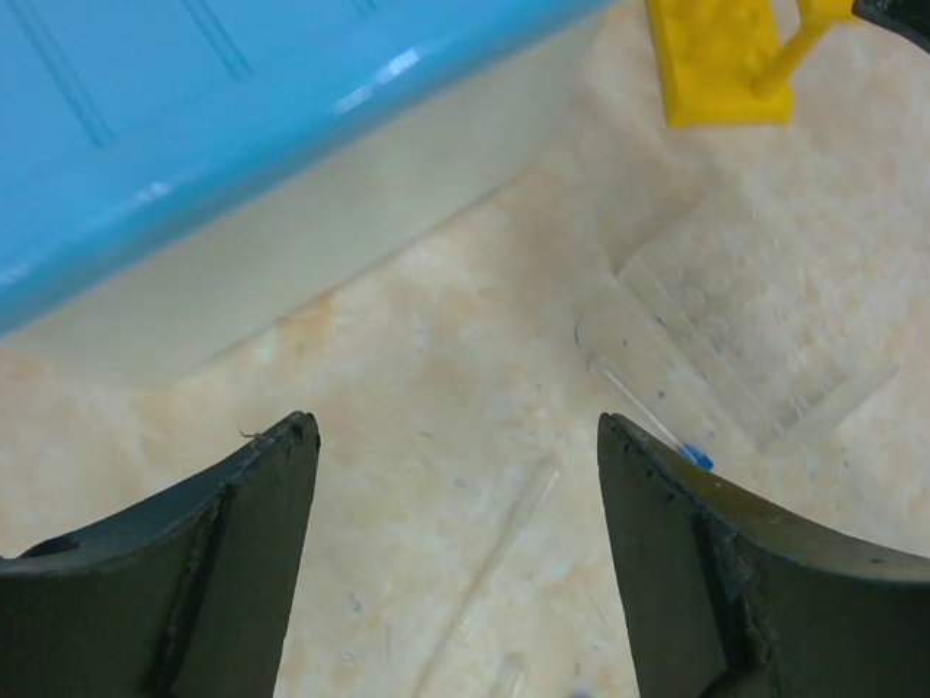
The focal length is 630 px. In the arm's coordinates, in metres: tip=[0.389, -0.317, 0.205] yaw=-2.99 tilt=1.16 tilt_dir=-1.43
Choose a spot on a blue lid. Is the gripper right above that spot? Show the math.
Blue lid: at (54, 127)
Spot straight below the gripper: (445, 488)
Gap right in the image ≈ -0.109 m
Gap up in the image ≈ 0.080 m
Image right, in the arm's axes = (cos(yaw), sin(yaw)) = (cos(-2.99), sin(-2.99)) = (-0.989, -0.151)
Image up, in the arm's axes = (-sin(yaw), cos(yaw)) = (0.151, -0.989)
Move = gap right × image right + gap up × image up = -0.109 × (-0.989, -0.151) + 0.080 × (0.151, -0.989) = (0.120, -0.063) m
Target = tip + move = (0.389, -0.317) + (0.120, -0.063) = (0.509, -0.380) m
Length of the move = √(0.120² + (-0.063)²) = 0.136 m
Lined up (within 0.02 m)? 0.136 ≥ 0.02, so no
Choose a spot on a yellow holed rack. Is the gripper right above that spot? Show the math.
Yellow holed rack: at (725, 61)
Spot straight below the gripper: (445, 488)
Gap right in the image ≈ 0.172 m
Gap up in the image ≈ 0.259 m
Image right, in the arm's axes = (cos(yaw), sin(yaw)) = (cos(-2.99), sin(-2.99)) = (-0.989, -0.151)
Image up, in the arm's axes = (-sin(yaw), cos(yaw)) = (0.151, -0.989)
Move = gap right × image right + gap up × image up = 0.172 × (-0.989, -0.151) + 0.259 × (0.151, -0.989) = (-0.131, -0.282) m
Target = tip + move = (0.389, -0.317) + (-0.131, -0.282) = (0.258, -0.599) m
Length of the move = √((-0.131)² + (-0.282)²) = 0.311 m
Lined up (within 0.02 m)? 0.311 ≥ 0.02, so no
